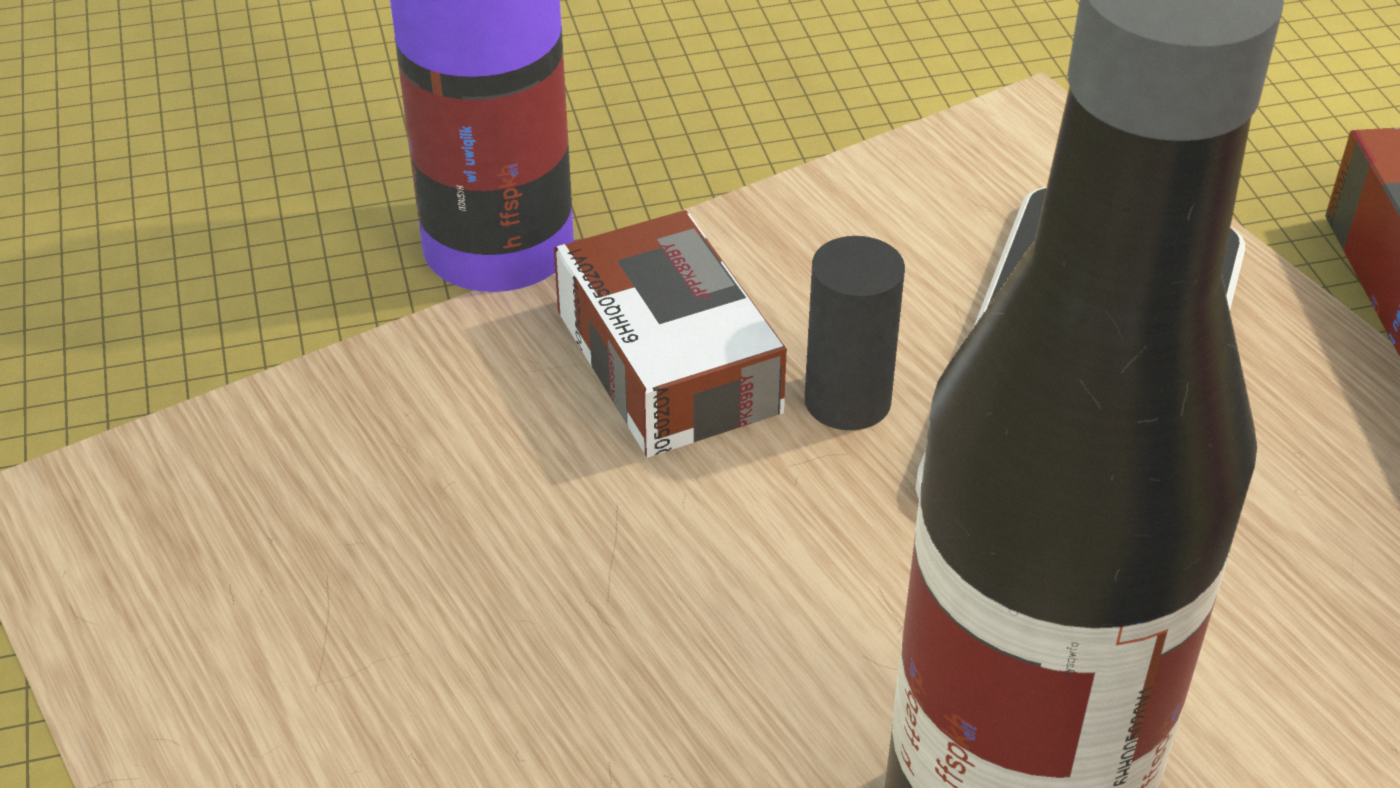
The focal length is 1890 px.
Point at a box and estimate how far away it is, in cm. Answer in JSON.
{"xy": [669, 332], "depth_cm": 53.4}
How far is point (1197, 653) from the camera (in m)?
0.373
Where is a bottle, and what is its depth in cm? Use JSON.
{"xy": [1092, 430], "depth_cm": 32.1}
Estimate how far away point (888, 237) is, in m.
0.606
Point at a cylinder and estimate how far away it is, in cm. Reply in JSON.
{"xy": [853, 331], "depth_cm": 51.7}
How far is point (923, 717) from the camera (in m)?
0.391
